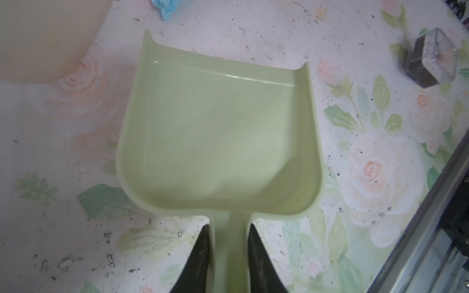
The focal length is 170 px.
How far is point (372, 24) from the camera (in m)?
0.263
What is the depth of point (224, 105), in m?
0.125
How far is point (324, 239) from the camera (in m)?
0.194
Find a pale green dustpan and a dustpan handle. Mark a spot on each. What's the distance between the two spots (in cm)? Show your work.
Pale green dustpan: at (218, 155), depth ≈ 11.8 cm
Dustpan handle: at (228, 223), depth ≈ 8.2 cm
Gap in the image plane ≈ 3.0 cm
Depth gap = 11.8 − 8.2 = 3.6 cm
Distance = √(gap in the image plane² + depth gap²) = √(3.0² + 3.6²) = 4.7 cm
